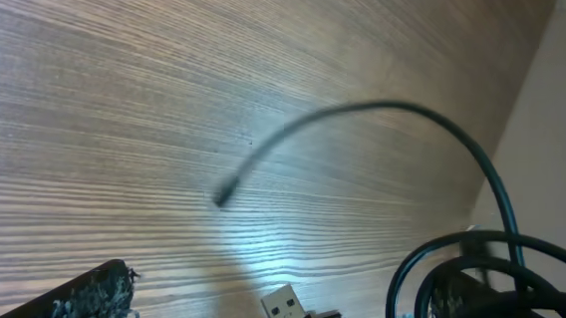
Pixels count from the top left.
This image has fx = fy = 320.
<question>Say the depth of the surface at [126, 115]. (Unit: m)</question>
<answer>The depth is 0.289 m.</answer>
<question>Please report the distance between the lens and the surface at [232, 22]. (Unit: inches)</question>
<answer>About 12.6 in.</answer>
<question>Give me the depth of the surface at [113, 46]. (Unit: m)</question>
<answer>0.269 m, roughly.</answer>
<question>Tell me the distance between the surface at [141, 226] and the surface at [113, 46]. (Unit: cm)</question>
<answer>I get 17.3 cm.</answer>
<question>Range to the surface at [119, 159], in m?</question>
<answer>Depth: 0.296 m.</answer>
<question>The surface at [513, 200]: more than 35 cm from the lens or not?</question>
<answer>yes</answer>
